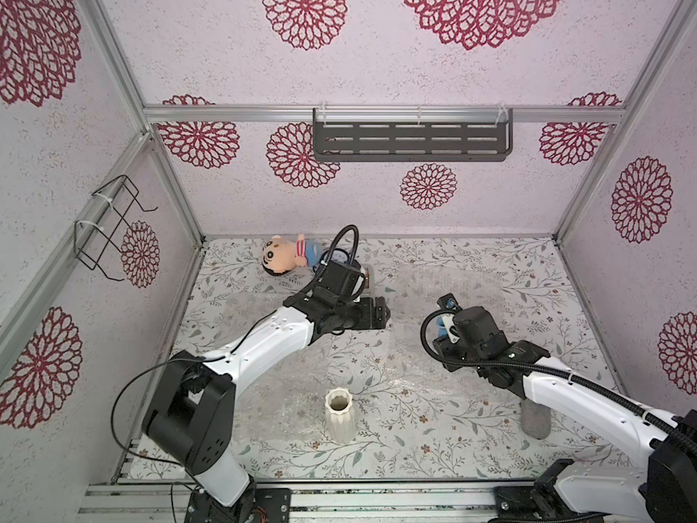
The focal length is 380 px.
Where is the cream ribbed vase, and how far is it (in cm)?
(341, 424), 72.8 cm
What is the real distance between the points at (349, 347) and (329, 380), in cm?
10.3
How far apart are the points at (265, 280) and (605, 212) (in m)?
0.99
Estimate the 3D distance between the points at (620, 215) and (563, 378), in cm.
68.8
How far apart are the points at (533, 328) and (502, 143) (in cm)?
48.9
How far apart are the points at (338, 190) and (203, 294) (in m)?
0.50
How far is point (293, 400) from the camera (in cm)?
89.2
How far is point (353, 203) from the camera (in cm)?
118.8
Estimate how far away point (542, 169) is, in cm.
110.1
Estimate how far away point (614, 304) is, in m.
1.05
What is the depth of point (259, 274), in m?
1.15
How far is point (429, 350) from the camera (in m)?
0.69
